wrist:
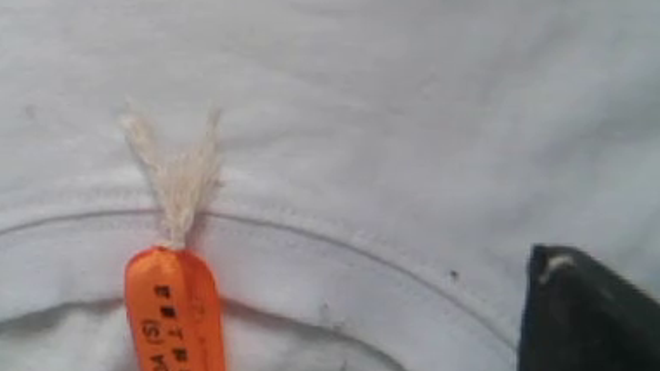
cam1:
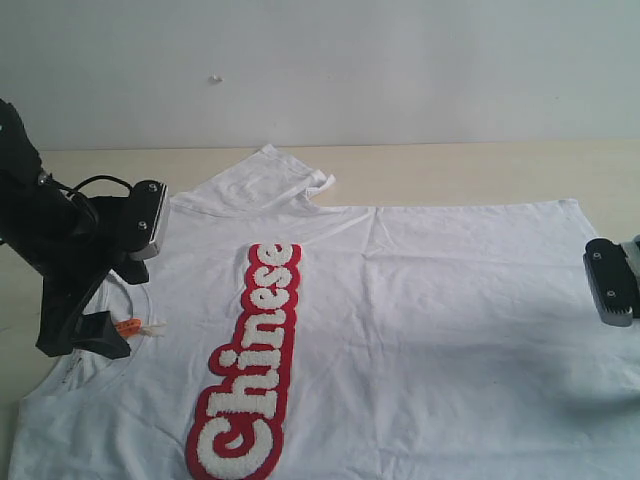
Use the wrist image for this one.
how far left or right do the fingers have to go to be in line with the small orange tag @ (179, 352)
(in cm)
1.4 left
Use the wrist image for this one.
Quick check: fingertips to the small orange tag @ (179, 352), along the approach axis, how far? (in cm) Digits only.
3.8
